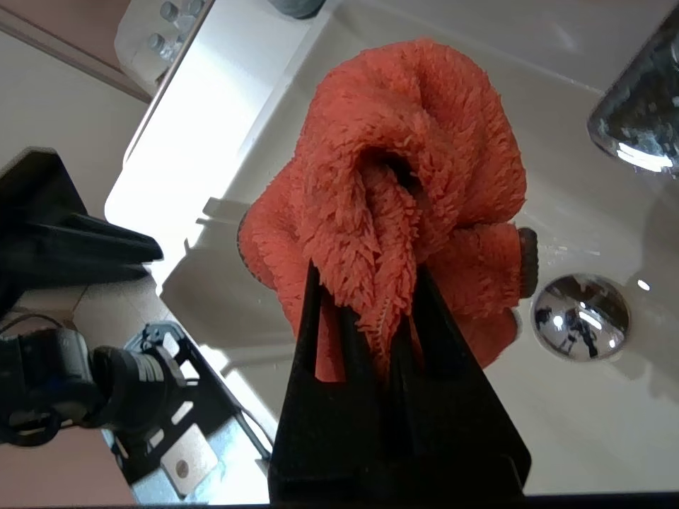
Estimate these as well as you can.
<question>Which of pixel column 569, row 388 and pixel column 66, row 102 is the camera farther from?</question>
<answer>pixel column 66, row 102</answer>
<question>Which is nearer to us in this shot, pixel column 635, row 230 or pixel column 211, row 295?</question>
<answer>pixel column 635, row 230</answer>
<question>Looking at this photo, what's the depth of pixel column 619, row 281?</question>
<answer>13.6 inches</answer>
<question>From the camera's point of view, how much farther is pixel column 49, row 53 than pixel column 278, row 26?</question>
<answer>23.7 inches</answer>
